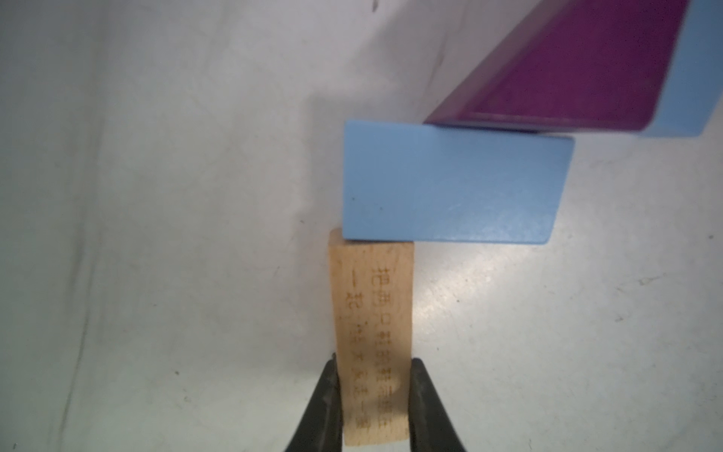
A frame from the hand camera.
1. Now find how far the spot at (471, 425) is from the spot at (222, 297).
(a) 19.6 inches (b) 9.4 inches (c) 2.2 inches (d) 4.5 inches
(d) 4.5 inches
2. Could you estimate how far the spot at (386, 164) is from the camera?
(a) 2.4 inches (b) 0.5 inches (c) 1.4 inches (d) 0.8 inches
(a) 2.4 inches
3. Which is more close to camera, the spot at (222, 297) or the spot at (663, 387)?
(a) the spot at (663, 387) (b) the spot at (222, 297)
(b) the spot at (222, 297)
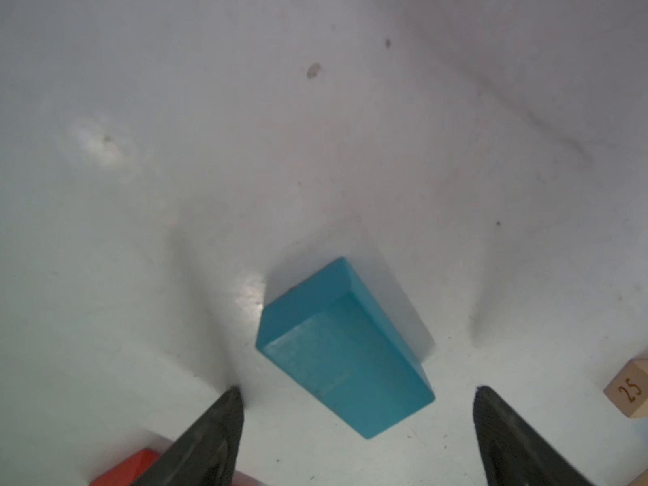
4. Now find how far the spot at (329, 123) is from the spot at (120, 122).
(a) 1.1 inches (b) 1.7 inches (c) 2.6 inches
(b) 1.7 inches
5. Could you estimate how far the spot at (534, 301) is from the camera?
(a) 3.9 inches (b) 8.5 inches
(a) 3.9 inches
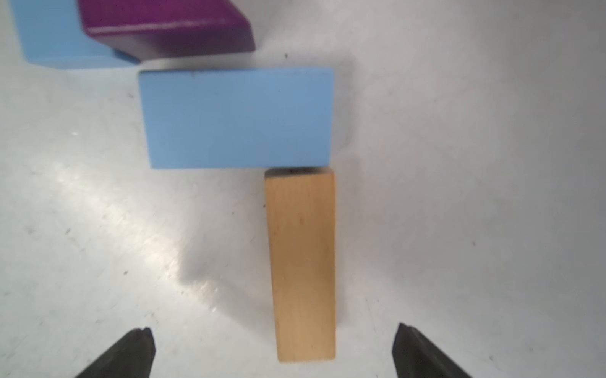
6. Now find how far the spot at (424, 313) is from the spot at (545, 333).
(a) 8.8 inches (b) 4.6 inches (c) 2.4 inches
(c) 2.4 inches
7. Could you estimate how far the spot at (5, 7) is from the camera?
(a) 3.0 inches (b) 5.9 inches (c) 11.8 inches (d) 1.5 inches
(a) 3.0 inches
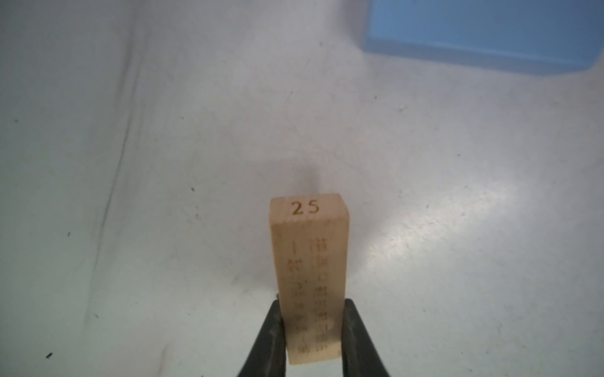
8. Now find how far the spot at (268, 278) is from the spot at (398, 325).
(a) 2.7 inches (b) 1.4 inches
(a) 2.7 inches
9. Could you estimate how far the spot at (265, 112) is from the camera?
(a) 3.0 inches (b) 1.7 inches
(a) 3.0 inches
